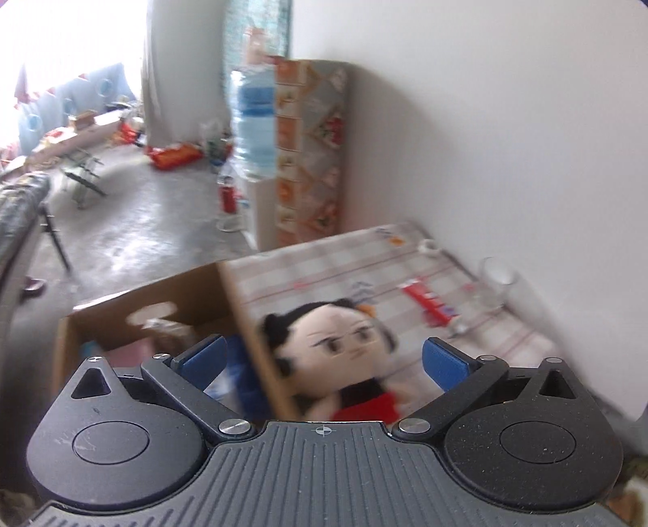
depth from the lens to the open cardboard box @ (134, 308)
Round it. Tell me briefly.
Depth: 38 centimeters.
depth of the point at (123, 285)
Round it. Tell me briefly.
Depth: 106 centimeters.
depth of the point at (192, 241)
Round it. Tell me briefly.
Depth: 131 centimeters.
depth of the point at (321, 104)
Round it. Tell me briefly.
Depth: 69 centimeters.
